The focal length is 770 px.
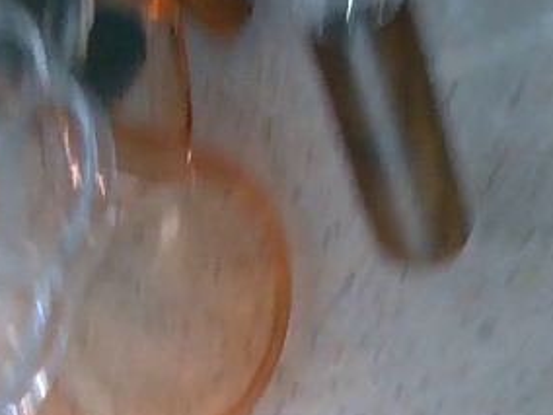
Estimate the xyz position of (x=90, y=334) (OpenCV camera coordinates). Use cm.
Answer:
(-6.1, 4.1, 24.6)

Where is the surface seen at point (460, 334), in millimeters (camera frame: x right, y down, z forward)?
(47, 32, 192)

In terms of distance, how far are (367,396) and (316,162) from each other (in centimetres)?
7.1

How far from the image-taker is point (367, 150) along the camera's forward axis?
151 millimetres

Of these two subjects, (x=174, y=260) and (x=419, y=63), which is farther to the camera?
(x=174, y=260)

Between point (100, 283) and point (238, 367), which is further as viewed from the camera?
point (100, 283)

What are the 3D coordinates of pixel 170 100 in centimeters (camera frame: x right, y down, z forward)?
(-3.6, -3.6, 26.1)

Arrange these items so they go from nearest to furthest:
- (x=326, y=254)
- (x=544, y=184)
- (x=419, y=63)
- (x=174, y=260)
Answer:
(x=419, y=63)
(x=544, y=184)
(x=326, y=254)
(x=174, y=260)

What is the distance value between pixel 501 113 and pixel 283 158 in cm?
6.4

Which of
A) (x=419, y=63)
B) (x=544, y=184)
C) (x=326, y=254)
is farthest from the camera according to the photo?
(x=326, y=254)

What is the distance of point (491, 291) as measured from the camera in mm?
192

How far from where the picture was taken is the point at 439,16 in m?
0.226

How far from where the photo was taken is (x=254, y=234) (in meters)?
0.230

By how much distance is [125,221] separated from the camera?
10.00 inches

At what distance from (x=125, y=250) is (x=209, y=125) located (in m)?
0.049

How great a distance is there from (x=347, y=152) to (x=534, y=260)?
6.5cm

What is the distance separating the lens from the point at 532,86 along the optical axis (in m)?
0.206

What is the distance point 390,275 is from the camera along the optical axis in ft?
0.676

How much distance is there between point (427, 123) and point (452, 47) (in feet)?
0.276

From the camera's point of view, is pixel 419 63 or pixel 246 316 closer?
pixel 419 63

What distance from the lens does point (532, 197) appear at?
0.642 feet

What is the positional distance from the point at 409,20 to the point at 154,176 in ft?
0.454

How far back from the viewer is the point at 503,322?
18.8 cm
